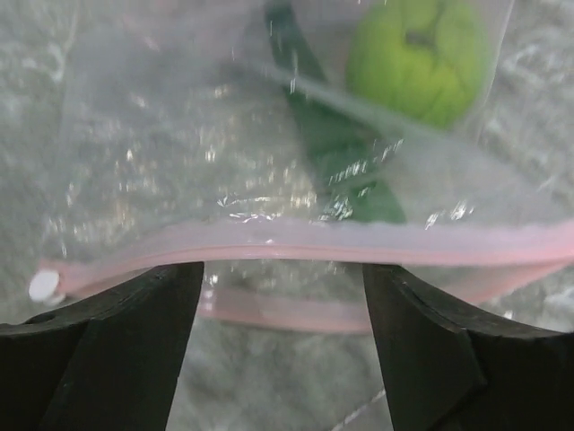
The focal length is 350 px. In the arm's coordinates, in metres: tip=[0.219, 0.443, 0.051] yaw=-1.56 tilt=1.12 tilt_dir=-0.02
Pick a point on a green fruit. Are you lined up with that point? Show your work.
Green fruit: at (419, 62)
Spot straight below the gripper: (281, 257)
Error right in the image ~ 0.057 m
Error up in the image ~ 0.079 m
Image right, in the arm's axes = (cos(yaw), sin(yaw)) = (cos(-1.56), sin(-1.56)) = (0.011, -1.000)
Image up, in the arm's axes = (-sin(yaw), cos(yaw)) = (1.000, 0.011)
Move = error right * image right + error up * image up = 0.057 * (0.011, -1.000) + 0.079 * (1.000, 0.011) = (0.080, -0.056) m
Target = tip + move = (0.219, 0.443) + (0.080, -0.056) = (0.299, 0.387) m
Length of the move = sqrt(0.080**2 + (-0.056)**2) = 0.098 m
Lined up (within 0.02 m)? 0.098 >= 0.02, so no
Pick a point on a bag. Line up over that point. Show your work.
Bag: at (228, 135)
Spot straight below the gripper: (281, 257)
Error right in the image ~ -0.031 m
Error up in the image ~ 0.073 m
Image right, in the arm's axes = (cos(yaw), sin(yaw)) = (cos(-1.56), sin(-1.56)) = (0.011, -1.000)
Image up, in the arm's axes = (-sin(yaw), cos(yaw)) = (1.000, 0.011)
Move = error right * image right + error up * image up = -0.031 * (0.011, -1.000) + 0.073 * (1.000, 0.011) = (0.073, 0.032) m
Target = tip + move = (0.219, 0.443) + (0.073, 0.032) = (0.292, 0.475) m
Length of the move = sqrt(0.073**2 + 0.032**2) = 0.080 m
Lined up already (within 0.02 m)? 0.080 >= 0.02, so no
